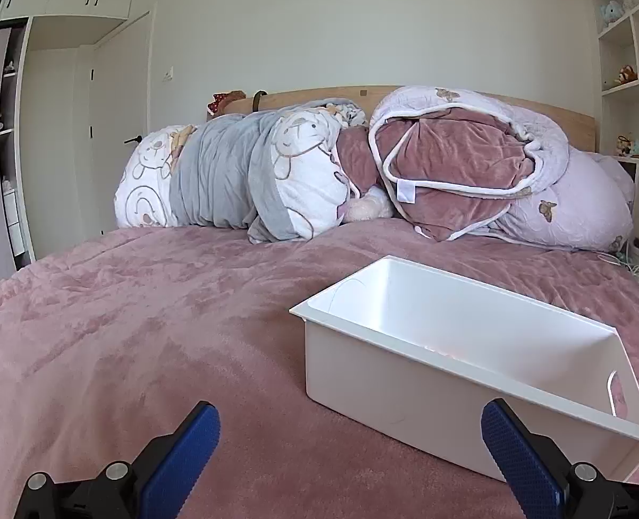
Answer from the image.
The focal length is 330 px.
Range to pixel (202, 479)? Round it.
Its depth is about 0.18 meters.

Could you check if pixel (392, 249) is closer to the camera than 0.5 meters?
no

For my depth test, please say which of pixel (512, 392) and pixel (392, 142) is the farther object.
Pixel (392, 142).

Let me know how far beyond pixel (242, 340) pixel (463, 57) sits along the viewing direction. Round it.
Something like 0.80 meters.

